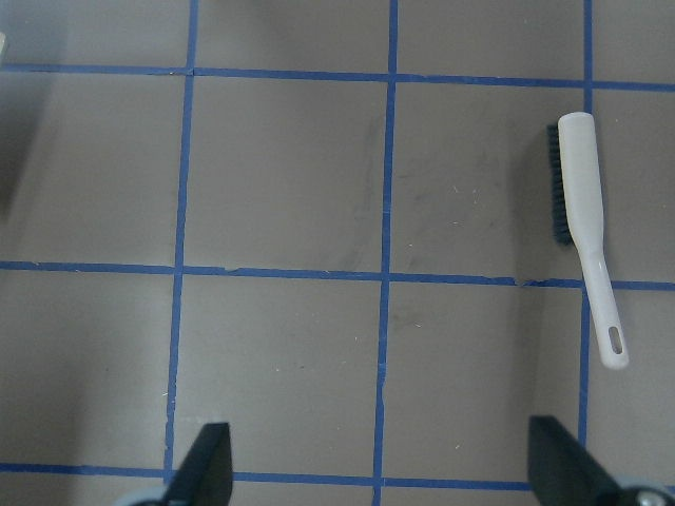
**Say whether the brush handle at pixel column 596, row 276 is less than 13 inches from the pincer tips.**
nope

